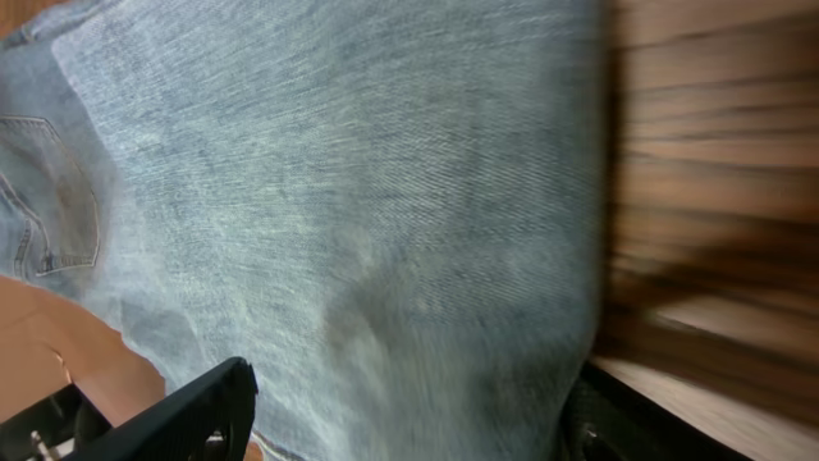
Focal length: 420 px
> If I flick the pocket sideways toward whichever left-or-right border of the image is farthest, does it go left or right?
right
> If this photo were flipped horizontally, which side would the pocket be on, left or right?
right
